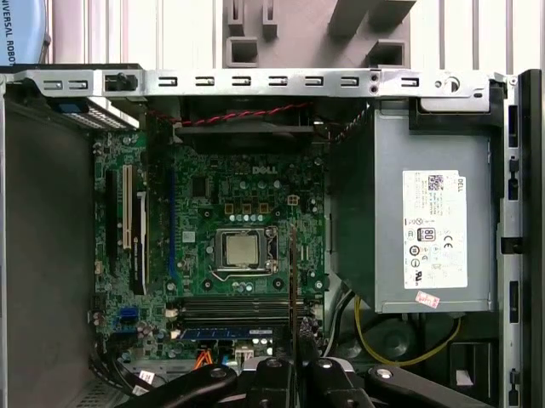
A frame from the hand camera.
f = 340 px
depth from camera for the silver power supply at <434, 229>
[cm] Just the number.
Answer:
22.0
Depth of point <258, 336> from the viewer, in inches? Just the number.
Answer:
13.5
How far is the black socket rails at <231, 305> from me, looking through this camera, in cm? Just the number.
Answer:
35.4
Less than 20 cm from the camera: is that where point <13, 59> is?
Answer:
no
